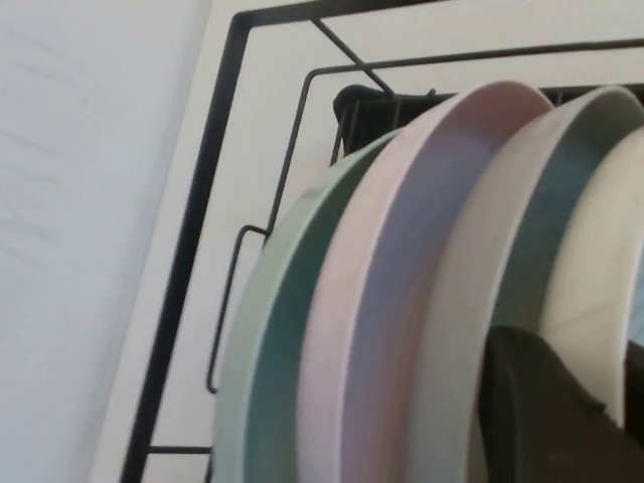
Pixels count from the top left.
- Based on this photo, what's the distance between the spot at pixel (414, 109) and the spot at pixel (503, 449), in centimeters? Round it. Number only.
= 25
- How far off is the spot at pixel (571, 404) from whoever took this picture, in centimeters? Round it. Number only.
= 9
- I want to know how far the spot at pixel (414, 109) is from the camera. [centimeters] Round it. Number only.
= 33
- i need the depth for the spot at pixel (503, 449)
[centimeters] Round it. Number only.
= 10
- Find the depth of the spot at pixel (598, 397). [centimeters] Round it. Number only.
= 10
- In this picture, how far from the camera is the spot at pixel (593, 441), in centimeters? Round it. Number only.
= 8
